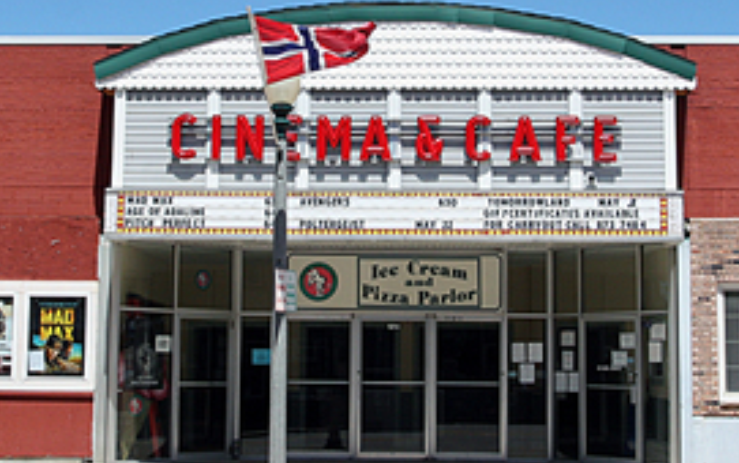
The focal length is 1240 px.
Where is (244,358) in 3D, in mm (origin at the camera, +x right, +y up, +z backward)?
(-2041, -2067, -20155)

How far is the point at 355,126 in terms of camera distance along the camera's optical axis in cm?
1738

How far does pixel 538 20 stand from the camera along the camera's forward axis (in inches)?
688

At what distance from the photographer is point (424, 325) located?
1960cm

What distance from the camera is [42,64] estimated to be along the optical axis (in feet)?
60.3

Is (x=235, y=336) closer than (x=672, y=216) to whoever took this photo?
No

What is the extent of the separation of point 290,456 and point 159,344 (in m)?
2.71

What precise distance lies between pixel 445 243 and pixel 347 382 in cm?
274

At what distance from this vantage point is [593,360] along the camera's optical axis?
19.5 m

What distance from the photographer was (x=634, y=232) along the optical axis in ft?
55.9

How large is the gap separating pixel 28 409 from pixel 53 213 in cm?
286

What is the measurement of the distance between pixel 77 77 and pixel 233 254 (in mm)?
3712

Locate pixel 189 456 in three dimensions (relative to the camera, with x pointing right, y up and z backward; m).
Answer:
(-2.83, -3.54, -19.47)

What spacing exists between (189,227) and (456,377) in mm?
5074

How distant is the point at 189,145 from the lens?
17.6 metres

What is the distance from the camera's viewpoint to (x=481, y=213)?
1699 centimetres

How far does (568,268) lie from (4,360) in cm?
872

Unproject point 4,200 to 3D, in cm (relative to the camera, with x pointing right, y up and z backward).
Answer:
(-534, 46, -1818)

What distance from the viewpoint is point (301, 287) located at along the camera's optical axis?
19.4 meters
